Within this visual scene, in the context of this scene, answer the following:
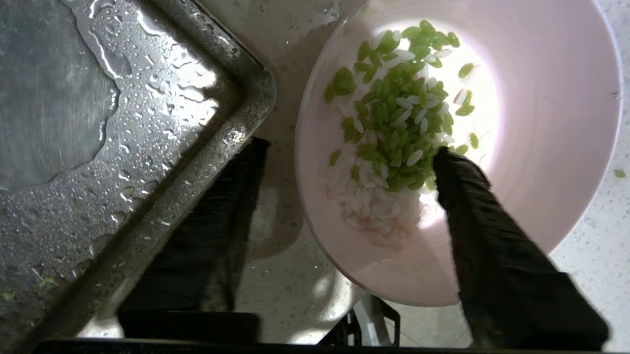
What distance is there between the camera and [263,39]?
0.142 metres

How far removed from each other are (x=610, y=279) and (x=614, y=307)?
0.096 feet

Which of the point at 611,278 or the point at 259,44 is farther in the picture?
the point at 611,278

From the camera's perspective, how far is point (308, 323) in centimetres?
18.6

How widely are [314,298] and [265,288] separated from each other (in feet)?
0.095

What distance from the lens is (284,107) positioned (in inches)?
5.96

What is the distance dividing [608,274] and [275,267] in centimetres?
25.1

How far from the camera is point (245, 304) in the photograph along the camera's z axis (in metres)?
0.171

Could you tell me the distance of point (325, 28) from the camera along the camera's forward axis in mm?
148

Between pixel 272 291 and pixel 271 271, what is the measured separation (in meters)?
0.012

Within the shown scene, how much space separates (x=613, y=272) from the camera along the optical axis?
0.240m

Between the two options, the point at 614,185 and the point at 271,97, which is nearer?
the point at 271,97

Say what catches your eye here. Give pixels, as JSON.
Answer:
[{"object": "pale pink bowl", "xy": [541, 148]}]

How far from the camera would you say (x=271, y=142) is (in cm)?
15.4

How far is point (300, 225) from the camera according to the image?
16.9 centimetres

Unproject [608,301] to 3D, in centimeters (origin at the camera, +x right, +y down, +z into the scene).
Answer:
(22.5, 9.3, 24.8)

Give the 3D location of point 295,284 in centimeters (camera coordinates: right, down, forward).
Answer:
(-1.2, 5.7, 17.7)
